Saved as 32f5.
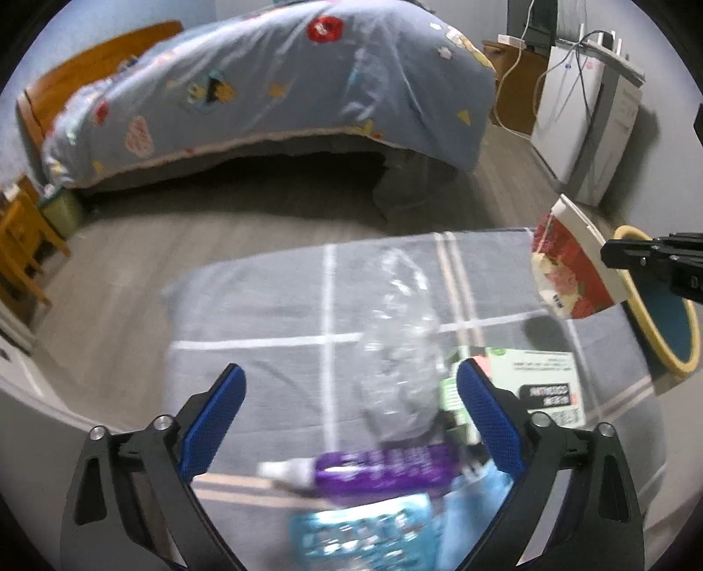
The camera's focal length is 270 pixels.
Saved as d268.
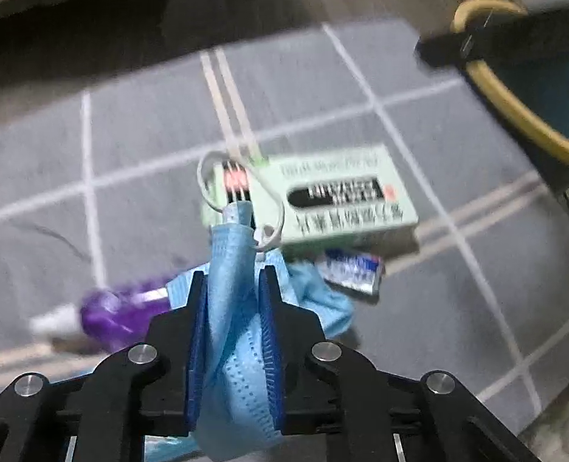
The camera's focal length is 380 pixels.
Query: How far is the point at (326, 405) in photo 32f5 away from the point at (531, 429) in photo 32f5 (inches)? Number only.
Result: 6.2
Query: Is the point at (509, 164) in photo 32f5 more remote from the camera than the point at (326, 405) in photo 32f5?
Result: Yes
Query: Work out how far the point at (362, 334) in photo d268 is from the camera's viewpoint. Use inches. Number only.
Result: 9.1
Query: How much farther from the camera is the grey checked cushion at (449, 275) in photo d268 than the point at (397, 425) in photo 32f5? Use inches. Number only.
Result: 2.7
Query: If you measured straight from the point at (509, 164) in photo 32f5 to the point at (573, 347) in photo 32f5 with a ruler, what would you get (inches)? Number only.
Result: 36.8
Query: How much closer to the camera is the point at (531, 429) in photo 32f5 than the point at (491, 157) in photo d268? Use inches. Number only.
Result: 9.1
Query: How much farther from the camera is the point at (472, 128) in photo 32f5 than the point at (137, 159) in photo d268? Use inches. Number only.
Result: 6.6
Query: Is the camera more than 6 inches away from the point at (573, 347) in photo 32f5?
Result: Yes
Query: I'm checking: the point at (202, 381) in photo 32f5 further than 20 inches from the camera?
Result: No
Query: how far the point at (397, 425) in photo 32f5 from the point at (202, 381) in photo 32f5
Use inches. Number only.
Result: 6.5
